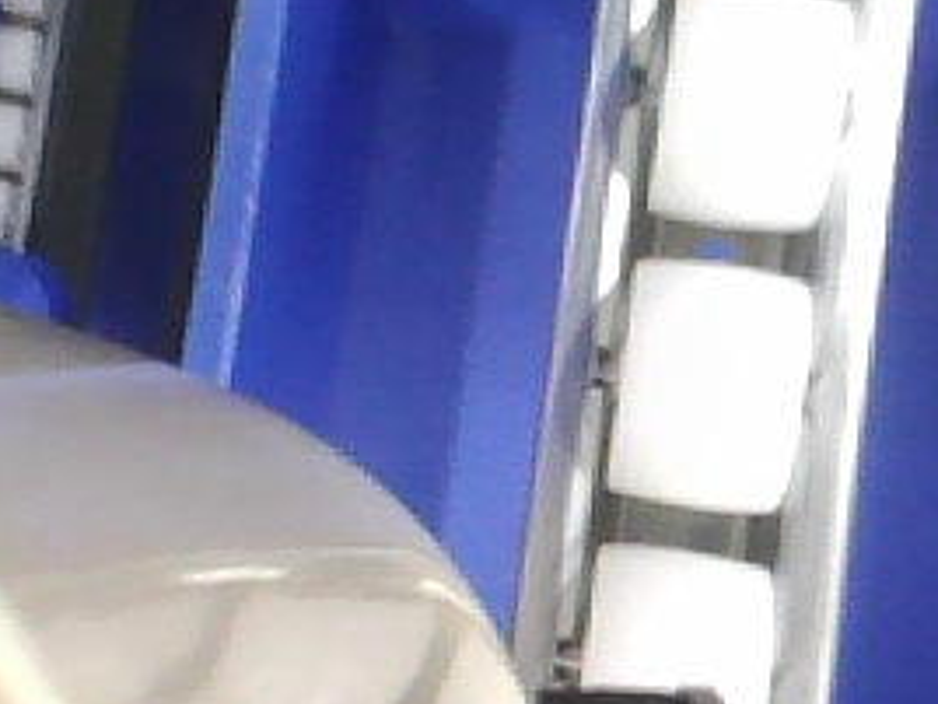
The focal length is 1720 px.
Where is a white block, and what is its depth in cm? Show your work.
Position in the image: (715, 355)
Opposite edges: (697, 510), (730, 267)
Apparent size = sqrt((730 - 697)**2 + (510 - 267)**2) = 245 px
Actual size ~ 3.2 cm
Distance from the camera = focal length * actual size / apparent size = 1720 * 3.2 / 245 = 22.5 cm
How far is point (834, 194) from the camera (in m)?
0.233
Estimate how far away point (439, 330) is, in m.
0.723
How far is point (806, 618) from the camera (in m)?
0.223
